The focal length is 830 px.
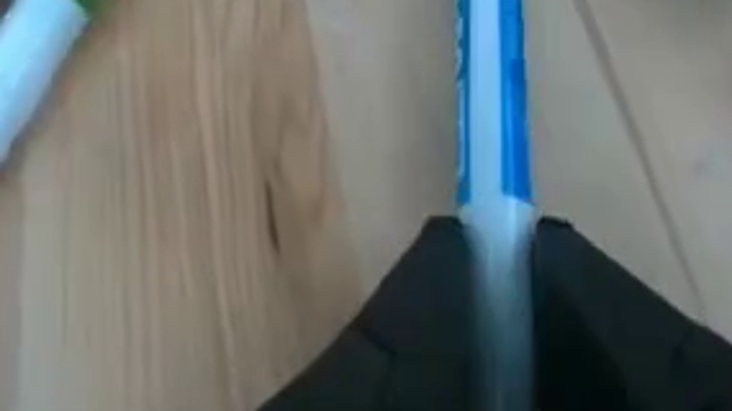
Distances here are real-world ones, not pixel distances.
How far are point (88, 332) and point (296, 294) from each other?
2.5 cm

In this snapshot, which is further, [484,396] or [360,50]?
[360,50]

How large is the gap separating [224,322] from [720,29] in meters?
0.083

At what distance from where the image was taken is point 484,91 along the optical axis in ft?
0.339

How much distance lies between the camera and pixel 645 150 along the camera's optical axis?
11.1cm

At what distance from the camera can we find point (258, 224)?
0.109m

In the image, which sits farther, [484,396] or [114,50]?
[114,50]

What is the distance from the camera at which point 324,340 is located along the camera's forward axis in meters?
0.102

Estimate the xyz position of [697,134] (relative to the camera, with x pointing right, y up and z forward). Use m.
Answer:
(0.046, 0.010, 0.113)

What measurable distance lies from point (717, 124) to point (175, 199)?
7.5 centimetres

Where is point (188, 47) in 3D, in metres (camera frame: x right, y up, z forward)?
(-0.025, 0.023, 0.120)

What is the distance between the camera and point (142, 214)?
0.359 ft

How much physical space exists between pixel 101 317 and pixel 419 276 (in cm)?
4.1

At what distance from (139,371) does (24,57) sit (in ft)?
0.151

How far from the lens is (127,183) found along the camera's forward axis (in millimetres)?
112

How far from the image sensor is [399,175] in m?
0.110

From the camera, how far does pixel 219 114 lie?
11.6cm

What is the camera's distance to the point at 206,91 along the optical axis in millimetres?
117

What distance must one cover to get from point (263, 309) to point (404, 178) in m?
0.025

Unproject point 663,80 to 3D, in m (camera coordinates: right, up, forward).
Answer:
(0.043, 0.018, 0.117)
